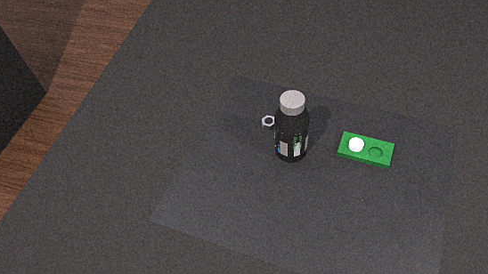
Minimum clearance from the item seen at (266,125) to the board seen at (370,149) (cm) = 9.6
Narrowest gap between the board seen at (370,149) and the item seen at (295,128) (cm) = 4.1
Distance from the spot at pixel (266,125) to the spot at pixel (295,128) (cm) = 9.3
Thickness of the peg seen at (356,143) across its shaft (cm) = 1.9
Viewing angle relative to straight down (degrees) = 39
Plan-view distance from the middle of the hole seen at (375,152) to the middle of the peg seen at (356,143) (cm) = 2.7
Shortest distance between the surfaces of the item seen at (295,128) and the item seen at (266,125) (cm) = 2.3
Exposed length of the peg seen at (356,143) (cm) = 0.7
